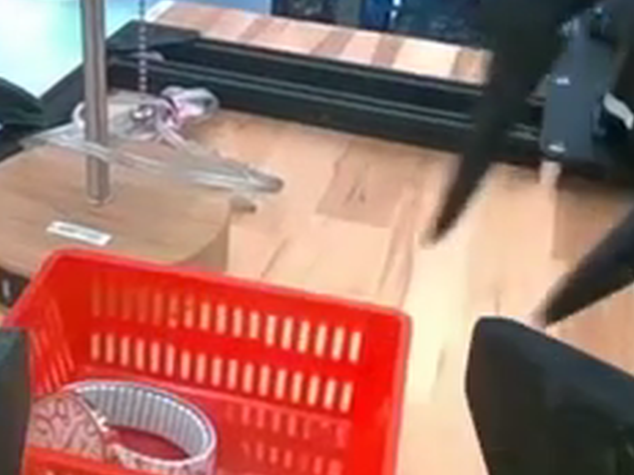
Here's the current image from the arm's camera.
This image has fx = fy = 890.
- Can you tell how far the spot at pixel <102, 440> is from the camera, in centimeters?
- Around 31.8cm
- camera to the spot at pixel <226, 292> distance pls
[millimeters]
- Around 372mm
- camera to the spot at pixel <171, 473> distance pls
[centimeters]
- Around 33.0cm
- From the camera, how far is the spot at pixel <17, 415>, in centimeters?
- Around 9.4cm
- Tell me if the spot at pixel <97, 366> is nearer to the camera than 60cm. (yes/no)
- Yes
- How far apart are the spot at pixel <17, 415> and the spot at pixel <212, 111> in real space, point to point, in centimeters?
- Around 52.4cm
